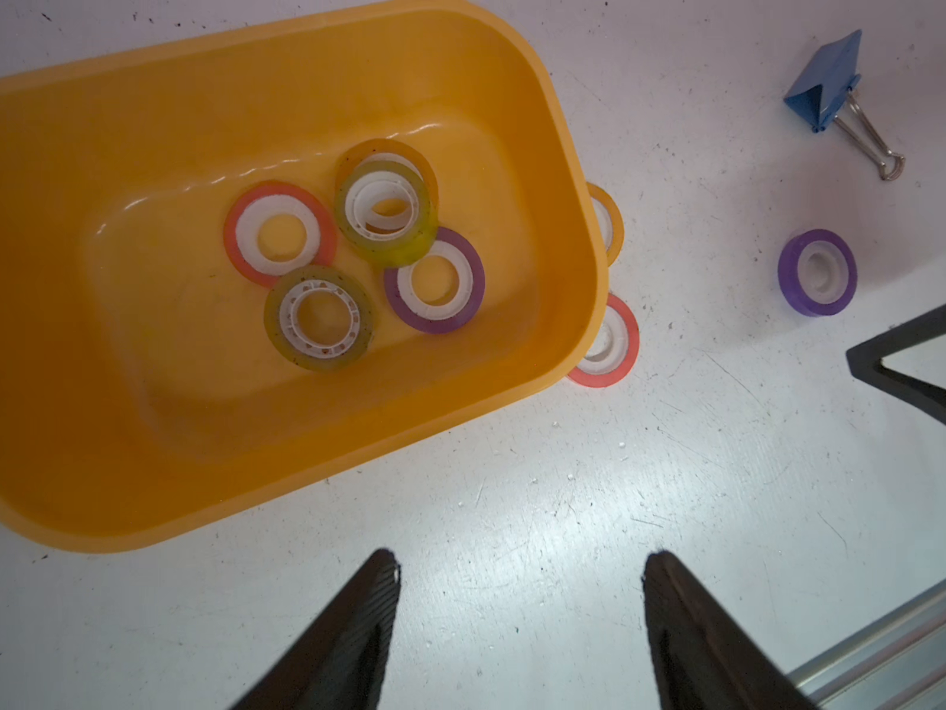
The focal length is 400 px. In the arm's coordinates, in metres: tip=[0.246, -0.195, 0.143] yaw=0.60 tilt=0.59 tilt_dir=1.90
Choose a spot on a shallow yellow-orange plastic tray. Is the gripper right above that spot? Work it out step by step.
Shallow yellow-orange plastic tray: pixel (136, 418)
Where the gripper would land: (477, 468)
Gap right in the picture ≈ -0.169 m
Gap up in the picture ≈ 0.029 m
Picture right, in the arm's axes = (cos(yaw), sin(yaw)) = (cos(0.60), sin(0.60)) = (0.825, 0.565)
Picture up, in the arm's axes = (-sin(yaw), cos(yaw)) = (-0.565, 0.825)
Move = gap right × picture right + gap up × picture up = -0.169 × (0.825, 0.565) + 0.029 × (-0.565, 0.825) = (-0.156, -0.072) m
Target = tip + move = (0.246, -0.195) + (-0.156, -0.072) = (0.090, -0.267) m
Distance to move = √((-0.156)² + (-0.072)²) = 0.172 m
Lined up (within 0.02 m)? 0.172 ≥ 0.02, so no
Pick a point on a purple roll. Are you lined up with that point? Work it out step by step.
Purple roll: pixel (815, 262)
Where the gripper would land: (477, 468)
Gap right in the picture ≈ 0.221 m
Gap up in the picture ≈ 0.119 m
Picture right, in the arm's axes = (cos(yaw), sin(yaw)) = (cos(0.60), sin(0.60)) = (0.825, 0.565)
Picture up, in the arm's axes = (-sin(yaw), cos(yaw)) = (-0.565, 0.825)
Move = gap right × picture right + gap up × picture up = 0.221 × (0.825, 0.565) + 0.119 × (-0.565, 0.825) = (0.115, 0.223) m
Target = tip + move = (0.246, -0.195) + (0.115, 0.223) = (0.361, 0.028) m
Distance to move = √(0.115² + 0.223²) = 0.251 m
Lined up (within 0.02 m)? 0.251 ≥ 0.02, so no
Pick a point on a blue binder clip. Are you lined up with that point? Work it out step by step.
Blue binder clip: pixel (819, 94)
Where the gripper would land: (477, 468)
Gap right in the picture ≈ 0.223 m
Gap up in the picture ≈ 0.223 m
Picture right, in the arm's axes = (cos(yaw), sin(yaw)) = (cos(0.60), sin(0.60)) = (0.825, 0.565)
Picture up, in the arm's axes = (-sin(yaw), cos(yaw)) = (-0.565, 0.825)
Move = gap right × picture right + gap up × picture up = 0.223 × (0.825, 0.565) + 0.223 × (-0.565, 0.825) = (0.058, 0.310) m
Target = tip + move = (0.246, -0.195) + (0.058, 0.310) = (0.304, 0.115) m
Distance to move = √(0.058² + 0.310²) = 0.315 m
Lined up (within 0.02 m)? 0.315 ≥ 0.02, so no
